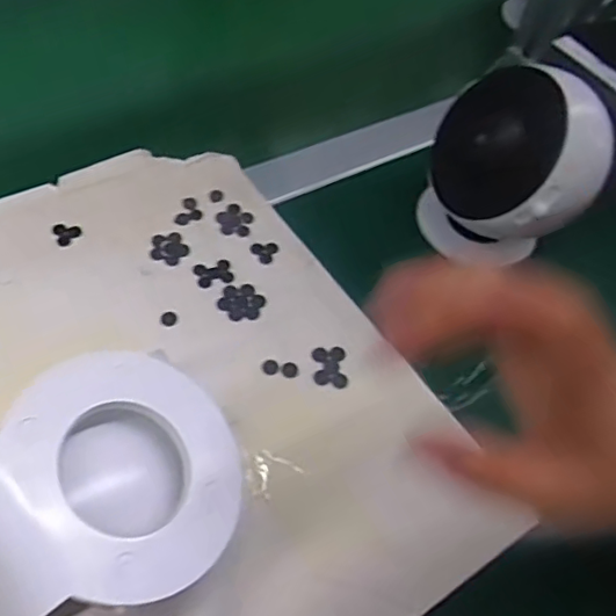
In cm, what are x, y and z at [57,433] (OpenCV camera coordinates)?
(-8.3, 4.2, 21.5)

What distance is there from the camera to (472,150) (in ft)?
1.401

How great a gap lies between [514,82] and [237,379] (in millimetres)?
250

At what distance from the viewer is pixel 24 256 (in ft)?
1.351

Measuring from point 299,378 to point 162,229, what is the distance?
14.3 centimetres

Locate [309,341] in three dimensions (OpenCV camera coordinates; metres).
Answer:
(0.000, 0.021, 0.410)

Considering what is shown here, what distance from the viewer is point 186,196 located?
466 millimetres

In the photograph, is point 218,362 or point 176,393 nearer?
point 176,393

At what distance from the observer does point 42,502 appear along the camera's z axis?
203 millimetres

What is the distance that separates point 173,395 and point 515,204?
0.259 m

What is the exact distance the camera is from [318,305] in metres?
0.427

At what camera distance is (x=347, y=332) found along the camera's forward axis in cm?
41.8

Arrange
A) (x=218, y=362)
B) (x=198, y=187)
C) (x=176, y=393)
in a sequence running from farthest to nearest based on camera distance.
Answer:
(x=198, y=187) → (x=218, y=362) → (x=176, y=393)

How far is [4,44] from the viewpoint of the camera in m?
1.042

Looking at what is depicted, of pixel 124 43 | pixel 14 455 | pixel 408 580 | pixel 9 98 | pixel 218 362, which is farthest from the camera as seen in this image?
pixel 124 43

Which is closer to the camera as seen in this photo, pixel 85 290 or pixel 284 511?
pixel 284 511

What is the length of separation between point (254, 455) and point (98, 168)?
0.235 metres

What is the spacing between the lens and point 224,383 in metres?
0.385

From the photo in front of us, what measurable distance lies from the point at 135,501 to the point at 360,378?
0.198 m

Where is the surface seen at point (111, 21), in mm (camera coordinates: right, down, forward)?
(-395, -577, 1303)

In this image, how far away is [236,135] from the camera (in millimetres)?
1468

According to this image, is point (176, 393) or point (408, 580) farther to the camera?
point (408, 580)

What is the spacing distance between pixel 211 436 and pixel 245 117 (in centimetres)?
129.2
